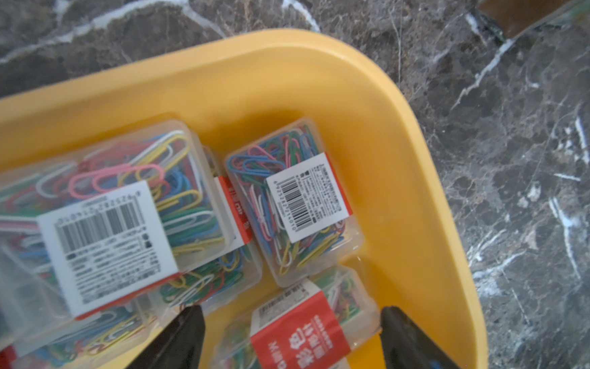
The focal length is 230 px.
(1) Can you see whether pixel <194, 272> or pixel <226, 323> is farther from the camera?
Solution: pixel <226, 323>
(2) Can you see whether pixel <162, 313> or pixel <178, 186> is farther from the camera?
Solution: pixel <162, 313>
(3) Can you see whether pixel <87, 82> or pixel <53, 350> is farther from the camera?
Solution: pixel <53, 350>
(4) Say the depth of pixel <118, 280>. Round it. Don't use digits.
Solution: seven centimetres
